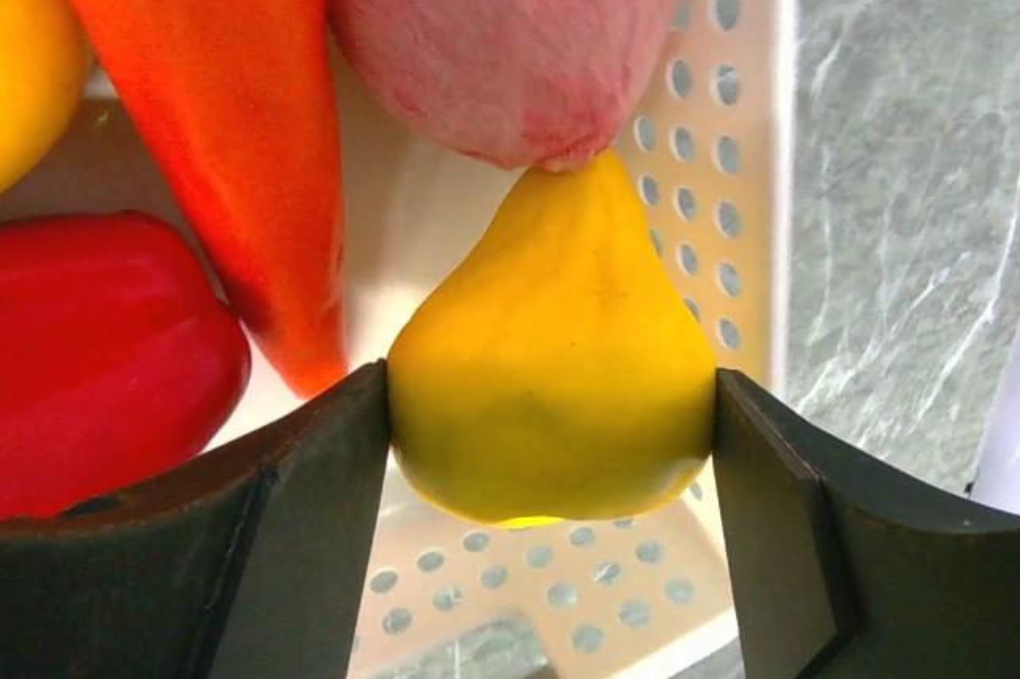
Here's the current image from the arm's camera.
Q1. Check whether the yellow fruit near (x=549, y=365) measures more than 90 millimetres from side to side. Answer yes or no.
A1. no

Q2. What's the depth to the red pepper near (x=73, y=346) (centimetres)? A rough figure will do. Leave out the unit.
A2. 12

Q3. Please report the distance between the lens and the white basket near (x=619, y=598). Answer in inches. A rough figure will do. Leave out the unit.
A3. 8

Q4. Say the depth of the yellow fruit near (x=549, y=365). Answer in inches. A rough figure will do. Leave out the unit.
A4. 5

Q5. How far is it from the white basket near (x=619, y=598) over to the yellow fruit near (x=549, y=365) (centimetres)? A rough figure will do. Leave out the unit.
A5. 10

